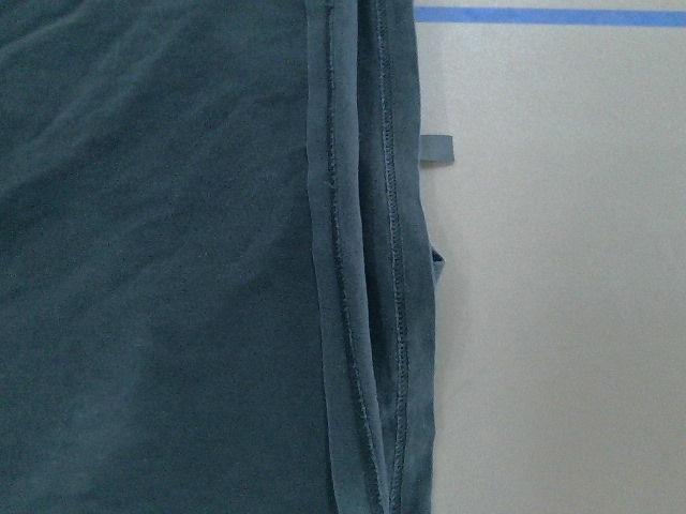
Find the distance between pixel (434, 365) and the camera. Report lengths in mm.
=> about 262 millimetres
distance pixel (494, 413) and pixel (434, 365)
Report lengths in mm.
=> about 39 millimetres
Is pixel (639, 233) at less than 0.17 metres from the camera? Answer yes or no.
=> no
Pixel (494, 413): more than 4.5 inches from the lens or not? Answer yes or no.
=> yes
